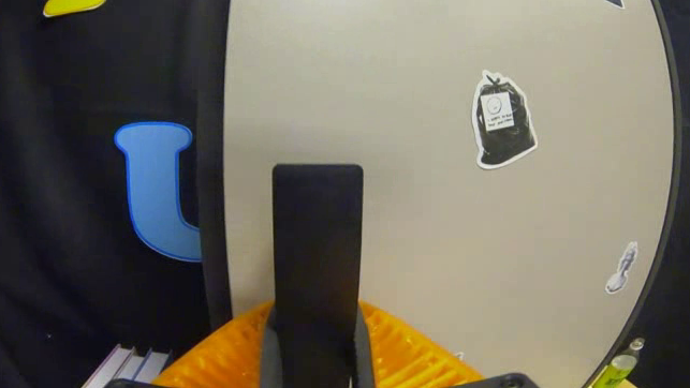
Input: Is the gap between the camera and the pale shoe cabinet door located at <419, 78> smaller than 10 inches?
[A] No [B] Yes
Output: [B] Yes
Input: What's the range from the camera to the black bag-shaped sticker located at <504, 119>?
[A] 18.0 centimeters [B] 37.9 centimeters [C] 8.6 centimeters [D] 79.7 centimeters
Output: [A] 18.0 centimeters
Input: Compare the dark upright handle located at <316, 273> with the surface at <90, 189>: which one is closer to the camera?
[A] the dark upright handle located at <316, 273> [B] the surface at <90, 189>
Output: [A] the dark upright handle located at <316, 273>
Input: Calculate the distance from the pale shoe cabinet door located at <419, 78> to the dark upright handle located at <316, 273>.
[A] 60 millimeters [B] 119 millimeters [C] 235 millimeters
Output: [B] 119 millimeters
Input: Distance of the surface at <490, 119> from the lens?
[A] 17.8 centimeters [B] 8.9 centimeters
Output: [A] 17.8 centimeters
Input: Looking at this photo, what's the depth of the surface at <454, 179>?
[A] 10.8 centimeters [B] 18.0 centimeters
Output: [B] 18.0 centimeters
